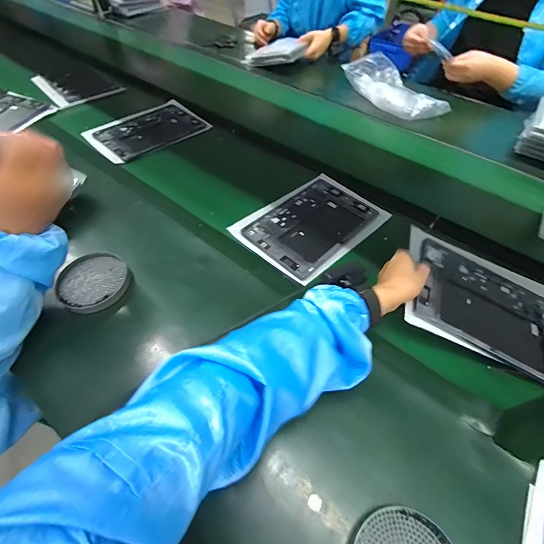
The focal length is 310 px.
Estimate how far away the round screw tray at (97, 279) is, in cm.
53.6
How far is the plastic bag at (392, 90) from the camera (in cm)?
100.9
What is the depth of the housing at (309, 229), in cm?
64.6
